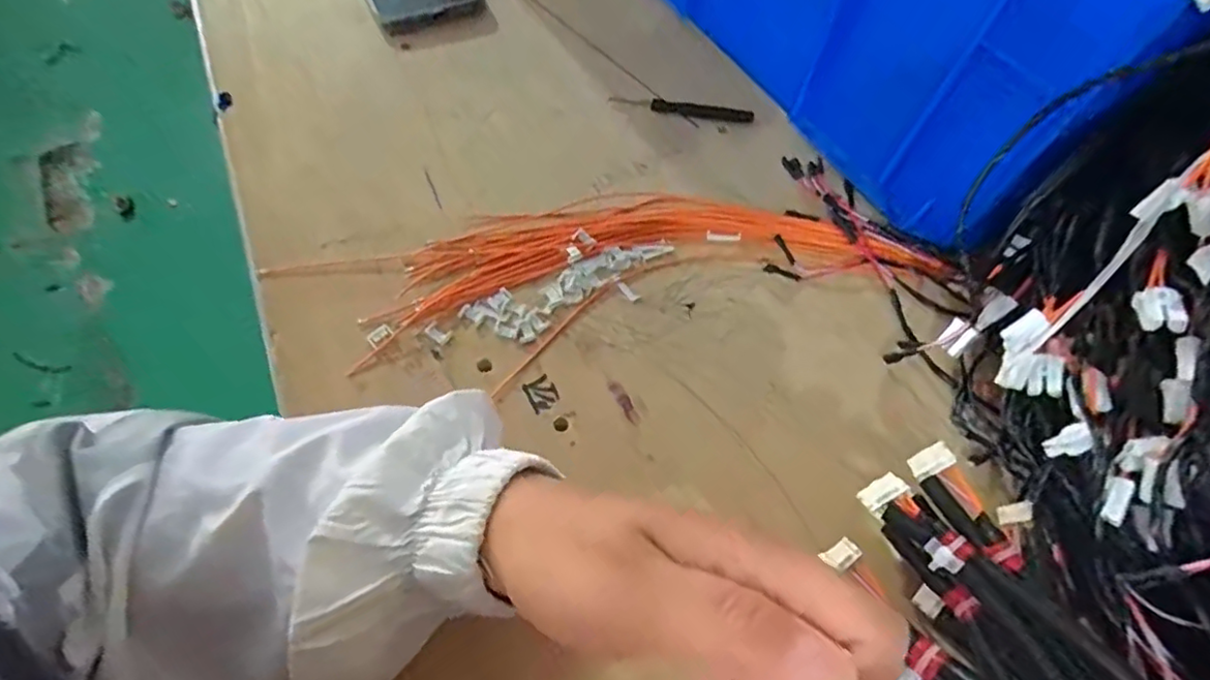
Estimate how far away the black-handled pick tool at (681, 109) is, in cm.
43.0
